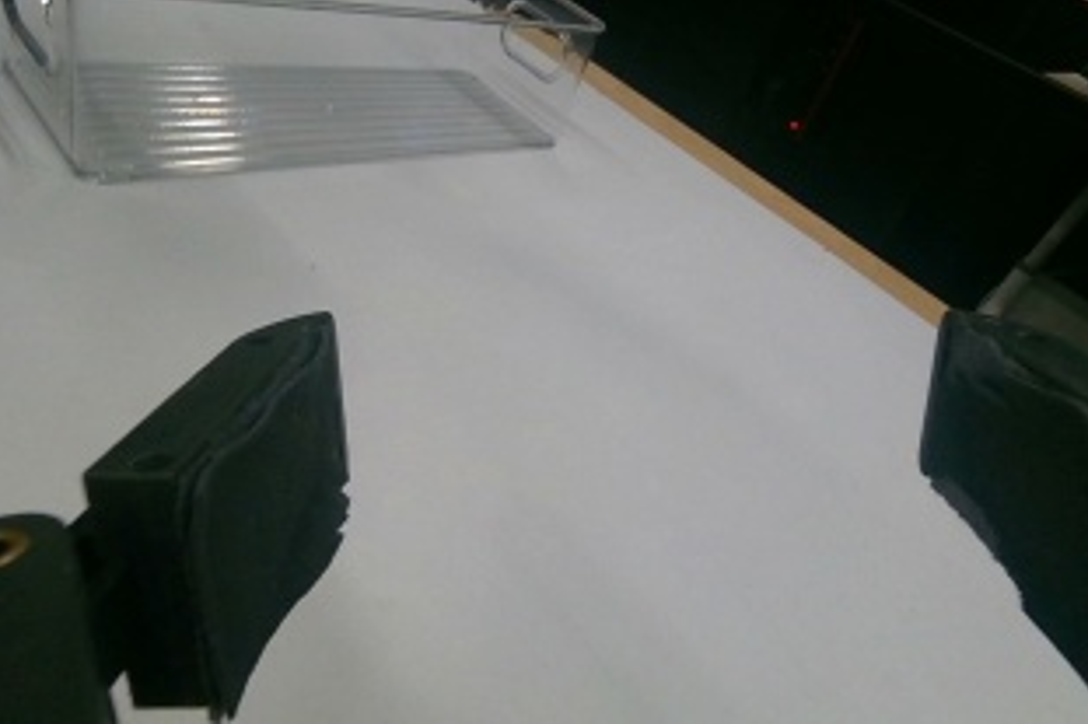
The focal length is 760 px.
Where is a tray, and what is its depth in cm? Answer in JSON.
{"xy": [218, 50], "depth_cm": 28.7}
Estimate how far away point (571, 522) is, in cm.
22.8
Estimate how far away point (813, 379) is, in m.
0.340
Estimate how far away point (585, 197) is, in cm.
40.6
